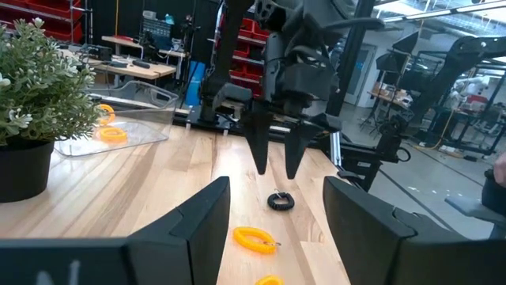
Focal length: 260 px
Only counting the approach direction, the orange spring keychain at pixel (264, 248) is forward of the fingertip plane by 180 millimeters.
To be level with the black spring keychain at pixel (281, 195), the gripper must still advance 324 millimeters.
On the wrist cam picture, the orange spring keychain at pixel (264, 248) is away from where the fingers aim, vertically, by 193 millimeters down.
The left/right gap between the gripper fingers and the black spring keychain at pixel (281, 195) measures 39 millimeters right.
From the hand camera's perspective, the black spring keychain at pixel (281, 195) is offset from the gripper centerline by 198 millimeters down.
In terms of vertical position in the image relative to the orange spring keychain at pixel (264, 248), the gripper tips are further up.
